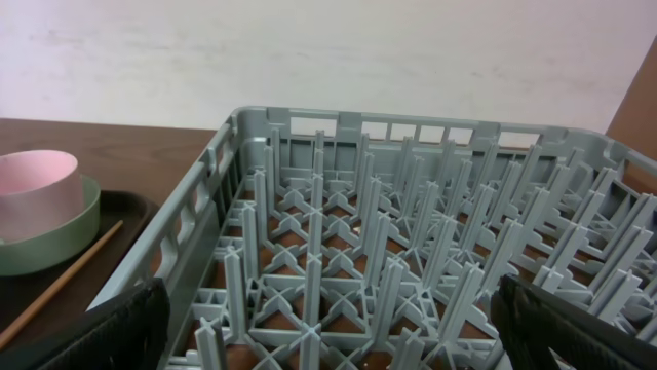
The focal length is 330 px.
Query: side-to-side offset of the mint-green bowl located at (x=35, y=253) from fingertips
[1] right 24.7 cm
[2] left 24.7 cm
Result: 2
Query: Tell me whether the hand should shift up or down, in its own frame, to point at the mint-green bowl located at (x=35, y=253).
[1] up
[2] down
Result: 2
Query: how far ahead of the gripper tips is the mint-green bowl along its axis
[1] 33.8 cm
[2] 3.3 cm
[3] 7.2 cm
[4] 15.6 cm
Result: 4
